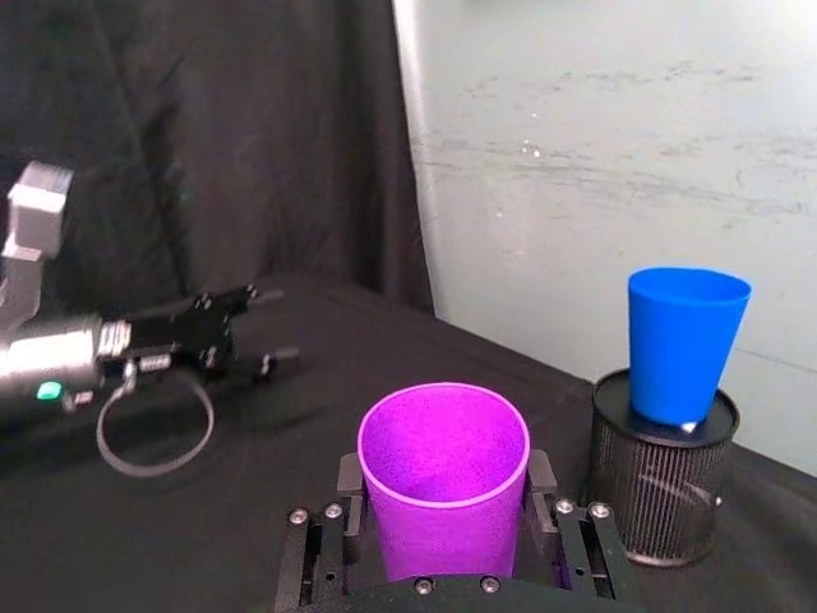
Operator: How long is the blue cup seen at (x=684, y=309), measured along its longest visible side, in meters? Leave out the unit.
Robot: 0.094
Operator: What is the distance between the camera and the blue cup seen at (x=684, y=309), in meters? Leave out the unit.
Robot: 0.258
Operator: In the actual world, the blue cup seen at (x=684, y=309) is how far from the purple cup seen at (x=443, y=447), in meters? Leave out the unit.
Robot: 0.163
